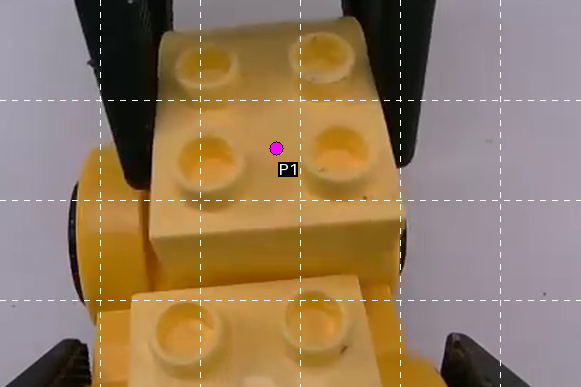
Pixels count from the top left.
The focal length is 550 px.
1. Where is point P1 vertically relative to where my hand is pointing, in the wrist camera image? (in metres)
Up by 0.041 meters.
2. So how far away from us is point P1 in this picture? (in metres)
0.079 meters.
